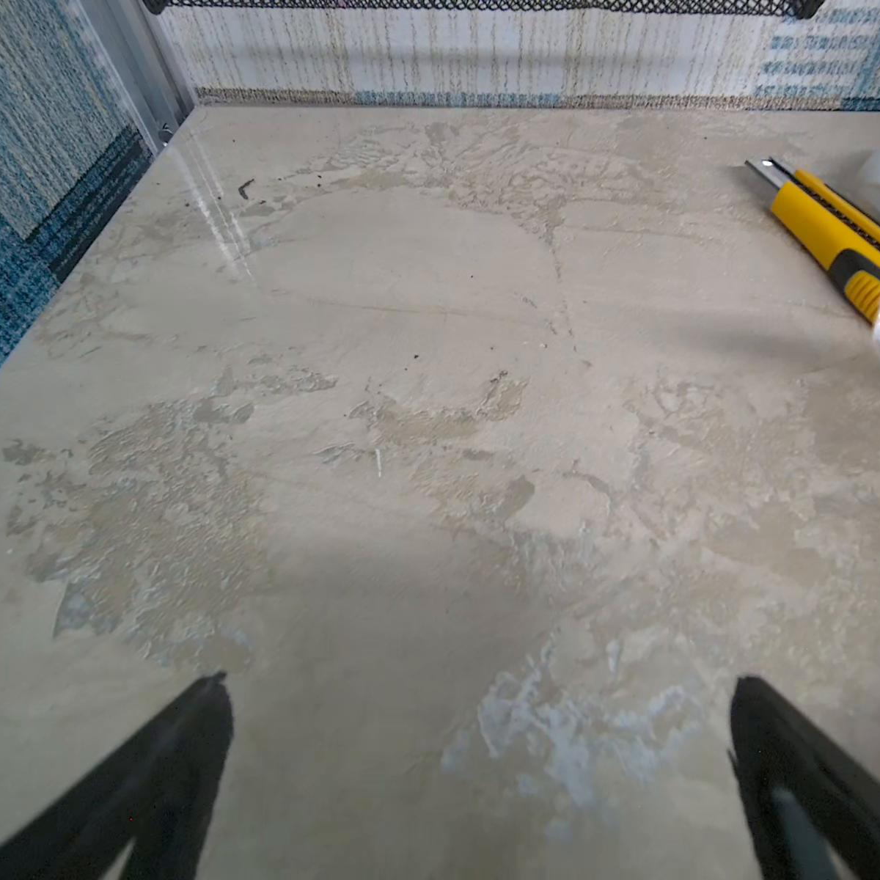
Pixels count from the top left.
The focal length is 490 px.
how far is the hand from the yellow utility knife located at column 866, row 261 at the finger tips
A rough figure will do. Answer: 10 in
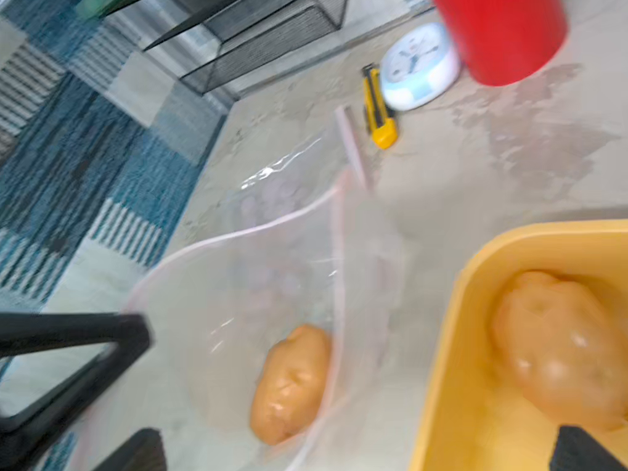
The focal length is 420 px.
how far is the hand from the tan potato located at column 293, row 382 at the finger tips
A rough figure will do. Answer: 10 in
